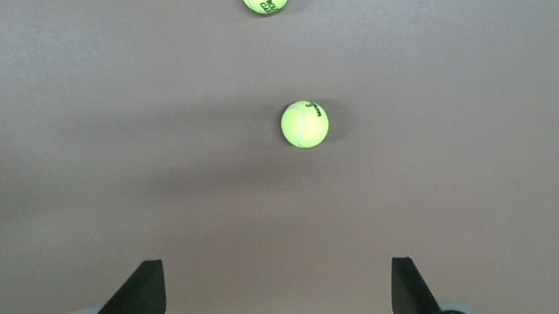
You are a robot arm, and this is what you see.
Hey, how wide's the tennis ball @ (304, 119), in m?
0.064 metres
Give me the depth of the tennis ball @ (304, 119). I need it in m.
0.529 metres
